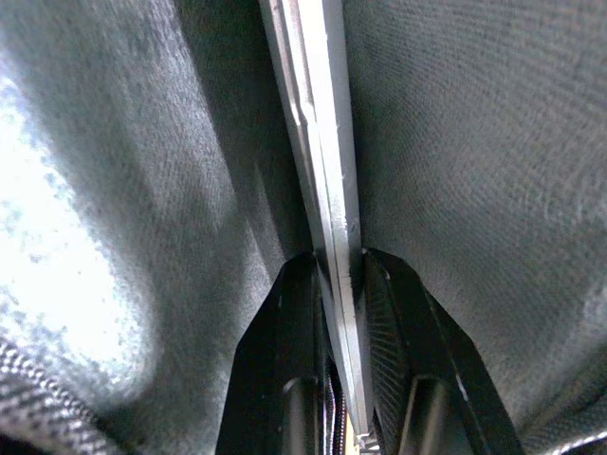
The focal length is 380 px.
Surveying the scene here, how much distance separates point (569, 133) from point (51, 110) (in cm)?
7.5

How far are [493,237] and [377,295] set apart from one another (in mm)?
26

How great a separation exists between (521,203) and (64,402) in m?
0.08

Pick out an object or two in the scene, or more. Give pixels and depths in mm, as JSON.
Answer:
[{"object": "laptop", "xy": [321, 143], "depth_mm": 72}]

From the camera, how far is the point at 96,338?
0.06 m

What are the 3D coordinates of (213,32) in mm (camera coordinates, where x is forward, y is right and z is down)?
(78, -19, -41)

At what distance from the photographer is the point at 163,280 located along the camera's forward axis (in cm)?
7.1

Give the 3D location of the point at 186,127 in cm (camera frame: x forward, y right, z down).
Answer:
(7.8, -2.5, -2.1)

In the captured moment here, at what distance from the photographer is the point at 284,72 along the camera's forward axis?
6.5 cm

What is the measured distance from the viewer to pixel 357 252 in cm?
9.3

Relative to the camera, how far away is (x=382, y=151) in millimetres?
93

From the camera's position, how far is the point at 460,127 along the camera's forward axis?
0.231 ft

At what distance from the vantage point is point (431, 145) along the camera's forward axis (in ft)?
0.26

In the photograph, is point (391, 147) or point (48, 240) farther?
point (391, 147)

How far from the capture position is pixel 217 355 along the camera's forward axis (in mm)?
85
